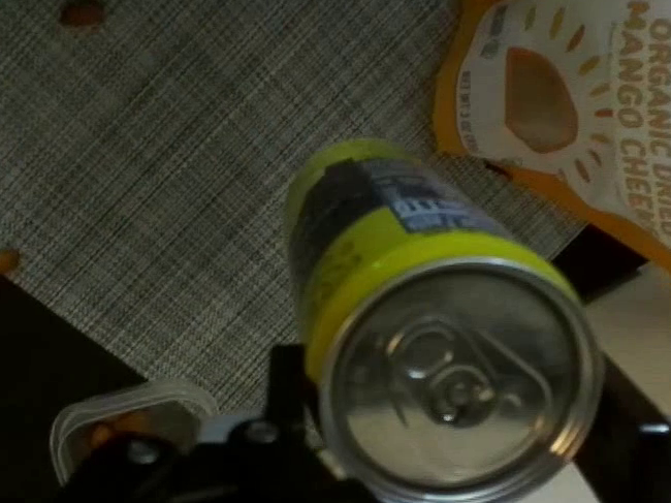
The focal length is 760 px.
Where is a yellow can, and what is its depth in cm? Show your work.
Pixel: (456, 363)
Edge pixels: (330, 448), (503, 228)
Span in the image = sqrt((503 - 330)^2 + (448 - 228)^2) = 280 px
Physical span: about 5.5 cm
Distance from the camera = focal length * physical span / span in the image = 760 * 5.5 / 280 = 14.9 cm
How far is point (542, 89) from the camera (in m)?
0.35
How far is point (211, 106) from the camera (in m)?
0.38
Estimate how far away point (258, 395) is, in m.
0.47
